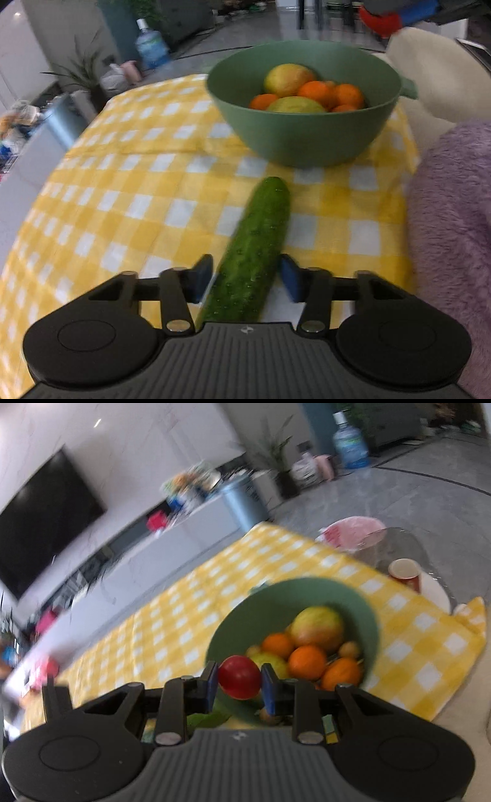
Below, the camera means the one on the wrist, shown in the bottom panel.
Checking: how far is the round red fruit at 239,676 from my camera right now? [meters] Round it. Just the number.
0.13

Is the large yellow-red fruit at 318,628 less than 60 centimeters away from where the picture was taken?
yep

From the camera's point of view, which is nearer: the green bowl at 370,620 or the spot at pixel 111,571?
green bowl at 370,620

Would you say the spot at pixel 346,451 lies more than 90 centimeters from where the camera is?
yep

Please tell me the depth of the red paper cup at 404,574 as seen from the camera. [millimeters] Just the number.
485

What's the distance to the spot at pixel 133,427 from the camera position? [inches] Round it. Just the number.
53

